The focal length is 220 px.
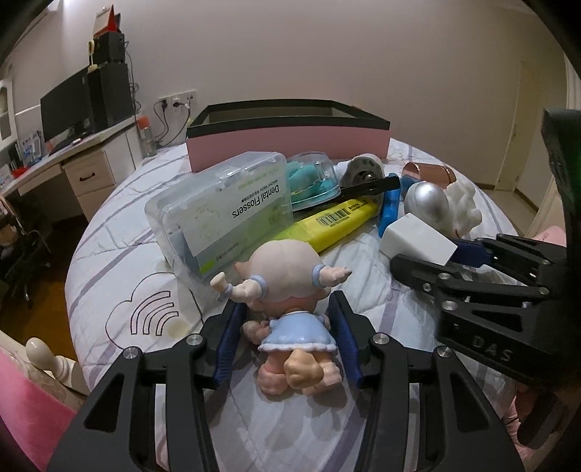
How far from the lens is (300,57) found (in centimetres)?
101.1

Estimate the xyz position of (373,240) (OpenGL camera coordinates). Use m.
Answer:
(0.068, -0.001, -0.165)

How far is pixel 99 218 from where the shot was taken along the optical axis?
0.189 m

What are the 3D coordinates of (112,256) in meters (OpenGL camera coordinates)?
(-0.147, -0.014, -0.147)

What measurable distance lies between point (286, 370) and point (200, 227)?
3.02 inches

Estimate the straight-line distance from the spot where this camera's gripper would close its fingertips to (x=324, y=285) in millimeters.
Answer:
44

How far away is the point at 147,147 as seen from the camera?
1.076 meters

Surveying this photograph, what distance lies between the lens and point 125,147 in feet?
2.866

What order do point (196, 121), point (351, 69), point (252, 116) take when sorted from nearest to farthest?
point (196, 121) < point (252, 116) < point (351, 69)

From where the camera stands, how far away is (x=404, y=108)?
1.299 meters

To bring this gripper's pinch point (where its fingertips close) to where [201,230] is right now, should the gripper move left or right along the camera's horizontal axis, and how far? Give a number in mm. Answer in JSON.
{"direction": "left", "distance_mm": 42}

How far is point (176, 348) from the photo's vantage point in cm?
6.6

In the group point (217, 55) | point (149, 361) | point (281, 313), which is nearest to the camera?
point (149, 361)

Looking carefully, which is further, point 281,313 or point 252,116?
point 252,116

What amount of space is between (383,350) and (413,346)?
0.054 m

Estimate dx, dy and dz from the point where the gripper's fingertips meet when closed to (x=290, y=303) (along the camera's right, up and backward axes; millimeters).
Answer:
(2, 7, 36)

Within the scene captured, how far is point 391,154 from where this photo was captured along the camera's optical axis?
1.062 ft

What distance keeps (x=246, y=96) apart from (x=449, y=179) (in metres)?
1.312

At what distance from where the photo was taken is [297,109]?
42.8 centimetres

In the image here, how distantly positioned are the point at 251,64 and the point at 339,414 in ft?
4.779

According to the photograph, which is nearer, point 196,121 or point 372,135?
point 372,135

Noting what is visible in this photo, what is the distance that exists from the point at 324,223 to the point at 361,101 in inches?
59.78

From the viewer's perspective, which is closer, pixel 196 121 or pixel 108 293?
pixel 108 293

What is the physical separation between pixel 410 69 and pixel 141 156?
6.295 ft

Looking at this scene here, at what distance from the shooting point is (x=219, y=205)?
11.1cm

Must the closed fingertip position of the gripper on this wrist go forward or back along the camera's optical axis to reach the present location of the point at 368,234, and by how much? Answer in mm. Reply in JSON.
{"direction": "forward", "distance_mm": 39}

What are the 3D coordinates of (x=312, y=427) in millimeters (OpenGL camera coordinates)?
(12, -82, -71)
